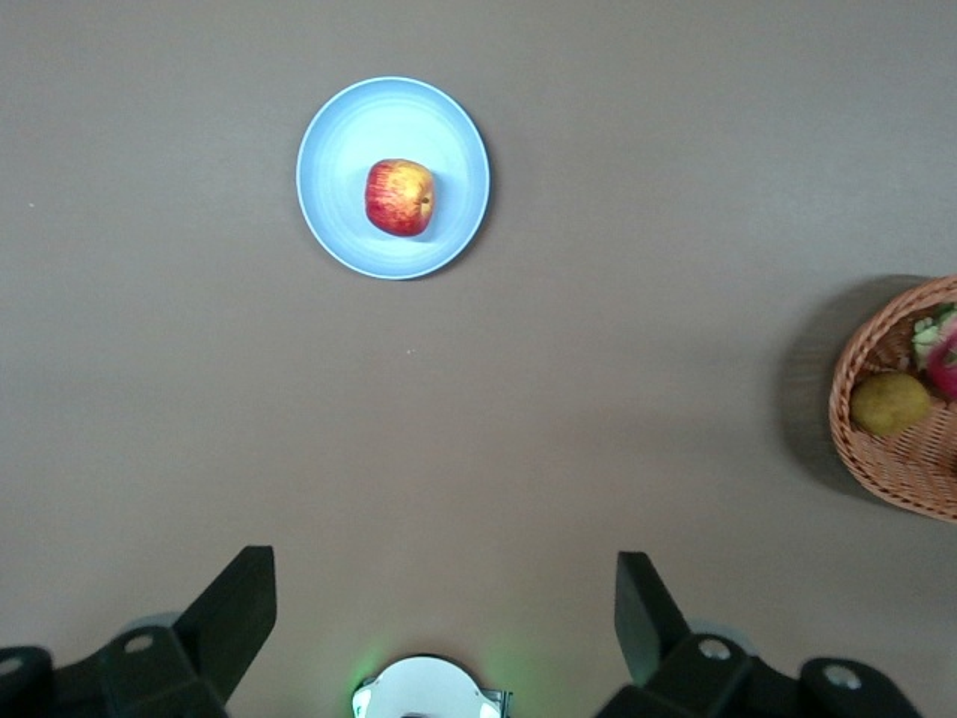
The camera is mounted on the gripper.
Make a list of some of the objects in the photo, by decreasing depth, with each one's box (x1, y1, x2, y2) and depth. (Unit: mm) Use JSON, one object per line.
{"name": "brown wicker basket", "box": [828, 275, 957, 522], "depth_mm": 613}
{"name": "blue plate", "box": [296, 76, 490, 280], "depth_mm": 595}
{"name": "red apple", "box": [365, 159, 434, 236], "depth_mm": 544}

